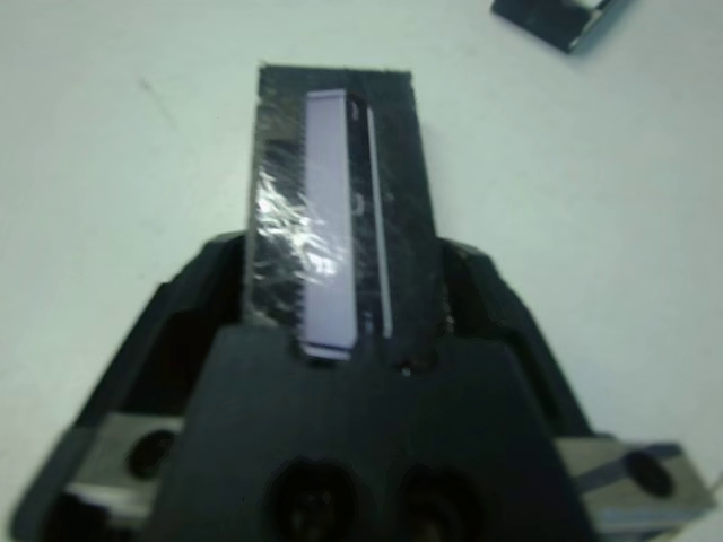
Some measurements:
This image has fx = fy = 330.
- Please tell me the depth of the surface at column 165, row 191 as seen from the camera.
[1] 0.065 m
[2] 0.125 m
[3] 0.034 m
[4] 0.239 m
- [2]
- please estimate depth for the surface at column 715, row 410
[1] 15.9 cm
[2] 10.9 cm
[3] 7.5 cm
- [2]
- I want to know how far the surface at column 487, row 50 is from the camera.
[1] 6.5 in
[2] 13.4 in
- [1]
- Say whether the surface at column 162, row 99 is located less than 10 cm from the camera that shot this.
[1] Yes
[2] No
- [2]
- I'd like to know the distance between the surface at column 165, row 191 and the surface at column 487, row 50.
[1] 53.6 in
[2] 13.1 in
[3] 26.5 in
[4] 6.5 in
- [4]
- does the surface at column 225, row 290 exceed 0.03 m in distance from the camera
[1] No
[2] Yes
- [2]
